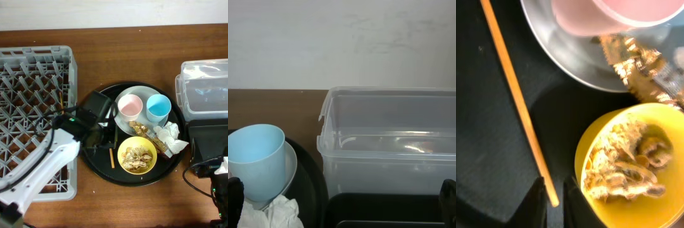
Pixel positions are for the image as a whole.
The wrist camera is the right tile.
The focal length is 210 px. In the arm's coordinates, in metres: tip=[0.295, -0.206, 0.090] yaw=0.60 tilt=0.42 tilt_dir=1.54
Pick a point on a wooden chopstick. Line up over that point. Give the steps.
Wooden chopstick: at (517, 101)
Spot straight below the gripper: (527, 138)
Offset right in the image: about -0.008 m
Offset up in the image: about 0.034 m
Image right, in the arm's axes = (cos(yaw), sin(yaw)) = (cos(0.60), sin(0.60)) = (0.825, 0.565)
Image up, in the arm's axes = (-sin(yaw), cos(yaw)) = (-0.565, 0.825)
Move = offset right * image right + offset up * image up = -0.008 * (0.825, 0.565) + 0.034 * (-0.565, 0.825) = (-0.026, 0.024) m
Goal = tip + move = (0.295, -0.206) + (-0.026, 0.024) = (0.269, -0.182) m
Distance to move = sqrt((-0.026)^2 + 0.024^2) = 0.035 m
Already lined up (within 0.02 m)? 0.035 >= 0.02, so no
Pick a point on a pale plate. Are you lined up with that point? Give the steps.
Pale plate: at (562, 54)
Spot straight below the gripper: (527, 138)
Offset right in the image: about 0.027 m
Offset up in the image: about 0.073 m
Image right, in the arm's axes = (cos(yaw), sin(yaw)) = (cos(0.60), sin(0.60)) = (0.825, 0.565)
Image up, in the arm's axes = (-sin(yaw), cos(yaw)) = (-0.565, 0.825)
Move = offset right * image right + offset up * image up = 0.027 * (0.825, 0.565) + 0.073 * (-0.565, 0.825) = (-0.019, 0.075) m
Goal = tip + move = (0.295, -0.206) + (-0.019, 0.075) = (0.276, -0.131) m
Distance to move = sqrt((-0.019)^2 + 0.075^2) = 0.077 m
Lined up (within 0.02 m)? 0.077 >= 0.02, so no
